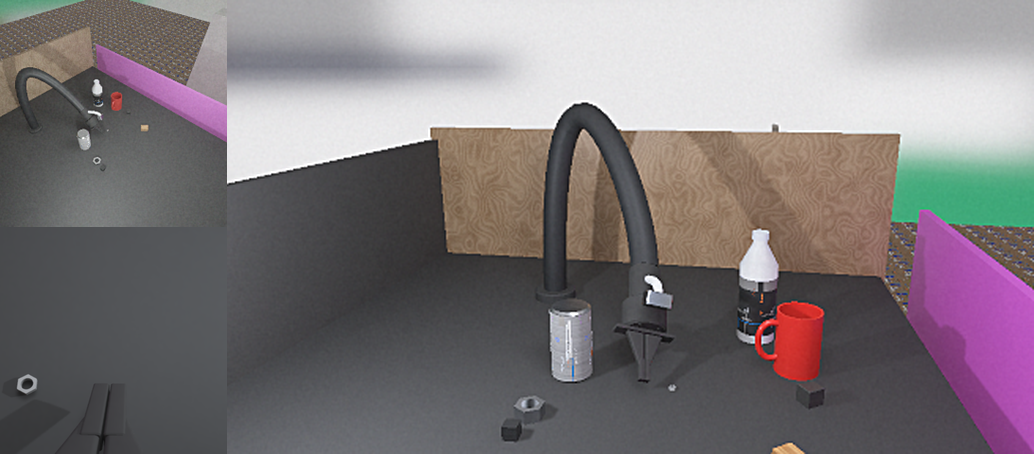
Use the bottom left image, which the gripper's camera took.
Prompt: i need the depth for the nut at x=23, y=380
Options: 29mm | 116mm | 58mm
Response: 116mm

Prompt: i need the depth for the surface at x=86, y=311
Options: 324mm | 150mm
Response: 150mm

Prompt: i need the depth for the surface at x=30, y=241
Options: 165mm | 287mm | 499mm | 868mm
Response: 165mm

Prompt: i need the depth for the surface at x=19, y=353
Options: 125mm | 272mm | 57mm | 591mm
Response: 125mm

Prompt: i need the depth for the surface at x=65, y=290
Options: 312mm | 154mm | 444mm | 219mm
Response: 154mm

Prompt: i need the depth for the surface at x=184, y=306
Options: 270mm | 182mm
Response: 182mm

